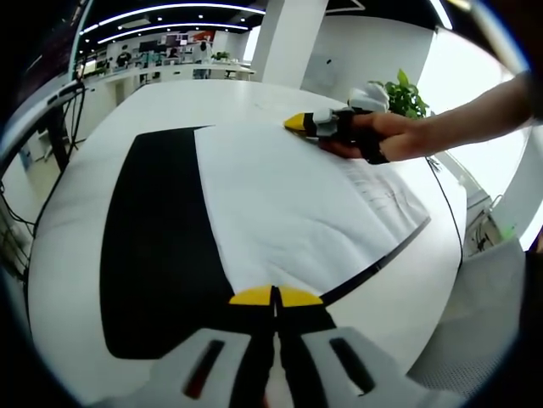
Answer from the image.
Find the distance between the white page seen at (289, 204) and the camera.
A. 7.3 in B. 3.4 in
A

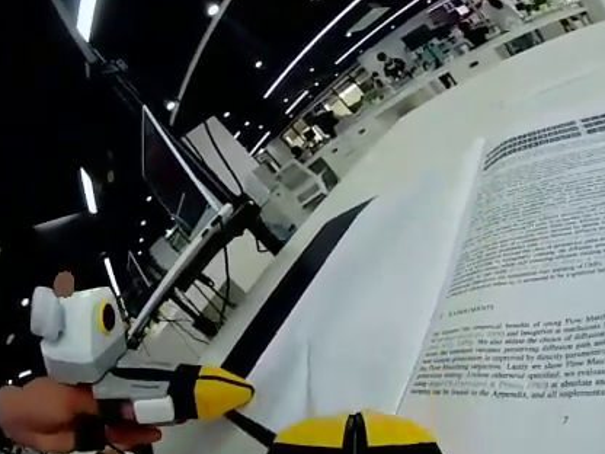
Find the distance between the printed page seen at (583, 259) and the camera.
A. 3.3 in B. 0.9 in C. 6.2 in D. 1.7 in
A

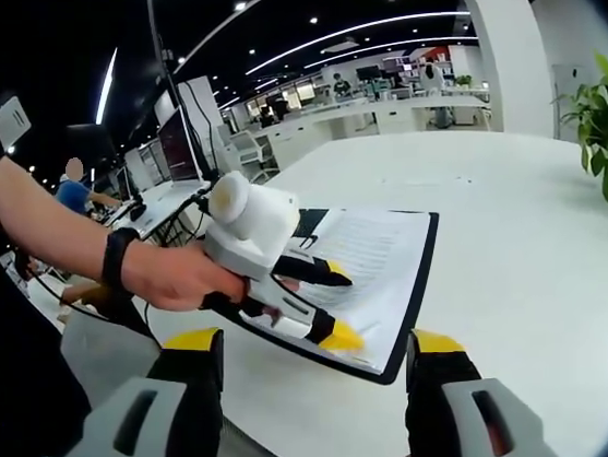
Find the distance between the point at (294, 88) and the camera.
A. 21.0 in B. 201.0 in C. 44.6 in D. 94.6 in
B

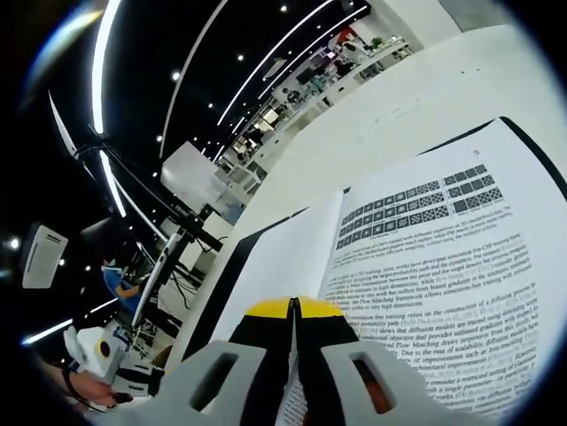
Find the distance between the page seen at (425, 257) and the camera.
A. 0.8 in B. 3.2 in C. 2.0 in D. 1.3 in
B

